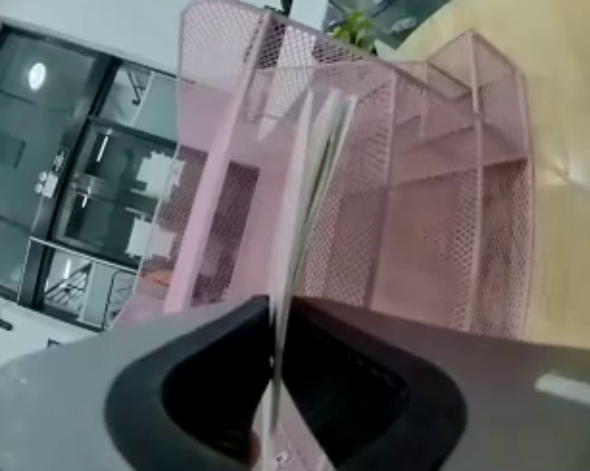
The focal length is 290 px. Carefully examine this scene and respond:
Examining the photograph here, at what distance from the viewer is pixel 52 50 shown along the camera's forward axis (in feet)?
8.123

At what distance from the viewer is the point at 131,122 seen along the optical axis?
2.995 metres

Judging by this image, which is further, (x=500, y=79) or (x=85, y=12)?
(x=85, y=12)

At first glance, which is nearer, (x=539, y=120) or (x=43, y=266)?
(x=539, y=120)

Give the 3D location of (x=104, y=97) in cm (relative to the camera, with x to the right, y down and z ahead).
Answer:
(-234.4, -159.0, 282.3)

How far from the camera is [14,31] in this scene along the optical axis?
2.198 m

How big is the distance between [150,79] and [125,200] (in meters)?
1.568

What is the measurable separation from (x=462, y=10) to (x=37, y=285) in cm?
420.7

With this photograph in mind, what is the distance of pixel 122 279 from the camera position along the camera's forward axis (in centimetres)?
303.5

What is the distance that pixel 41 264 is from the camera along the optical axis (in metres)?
2.776

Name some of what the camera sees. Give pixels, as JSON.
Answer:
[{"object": "organizer", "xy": [427, 189]}, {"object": "notebook", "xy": [304, 210]}]

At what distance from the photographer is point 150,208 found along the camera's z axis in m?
3.171

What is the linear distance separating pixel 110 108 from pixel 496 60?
3.859m

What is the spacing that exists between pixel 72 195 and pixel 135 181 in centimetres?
78.3

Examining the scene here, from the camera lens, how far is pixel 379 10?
1748mm

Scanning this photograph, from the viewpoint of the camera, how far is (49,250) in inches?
109.93

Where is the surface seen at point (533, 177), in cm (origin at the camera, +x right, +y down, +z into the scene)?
(18.3, -3.3, 18.8)
